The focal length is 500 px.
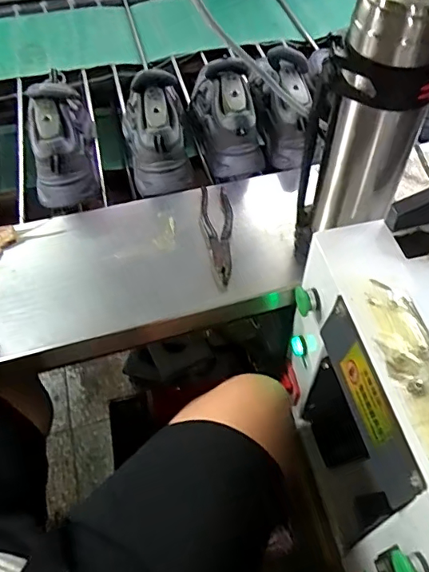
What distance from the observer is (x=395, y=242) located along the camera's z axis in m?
0.604

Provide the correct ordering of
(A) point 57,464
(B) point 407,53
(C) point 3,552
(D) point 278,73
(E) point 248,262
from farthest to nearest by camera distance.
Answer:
(A) point 57,464, (D) point 278,73, (E) point 248,262, (C) point 3,552, (B) point 407,53

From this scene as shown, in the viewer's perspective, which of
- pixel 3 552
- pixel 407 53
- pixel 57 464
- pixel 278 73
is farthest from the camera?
pixel 57 464

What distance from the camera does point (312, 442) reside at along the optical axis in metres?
0.916

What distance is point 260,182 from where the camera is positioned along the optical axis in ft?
2.932

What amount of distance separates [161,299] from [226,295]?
0.095 meters

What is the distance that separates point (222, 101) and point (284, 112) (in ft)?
0.380

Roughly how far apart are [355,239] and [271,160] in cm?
39.9

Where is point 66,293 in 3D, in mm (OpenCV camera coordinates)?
(-216, 8, 754)

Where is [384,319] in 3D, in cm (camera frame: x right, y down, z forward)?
(18.7, 3.5, 54.6)

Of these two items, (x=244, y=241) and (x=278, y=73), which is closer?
(x=244, y=241)

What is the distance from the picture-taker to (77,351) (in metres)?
0.720

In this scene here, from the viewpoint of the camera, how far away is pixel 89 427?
4.664 feet

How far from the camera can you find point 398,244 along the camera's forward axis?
60.3 centimetres

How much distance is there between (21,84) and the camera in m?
1.136

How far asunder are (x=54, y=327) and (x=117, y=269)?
12.5cm

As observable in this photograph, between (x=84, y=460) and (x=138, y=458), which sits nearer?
(x=138, y=458)

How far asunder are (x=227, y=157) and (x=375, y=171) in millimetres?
353

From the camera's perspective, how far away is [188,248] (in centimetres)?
79.4

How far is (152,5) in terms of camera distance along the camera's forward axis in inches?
54.57

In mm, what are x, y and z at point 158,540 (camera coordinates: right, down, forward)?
(-63, 292, 618)

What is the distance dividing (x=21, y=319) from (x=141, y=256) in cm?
19.2

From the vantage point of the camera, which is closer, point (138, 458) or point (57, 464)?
point (138, 458)
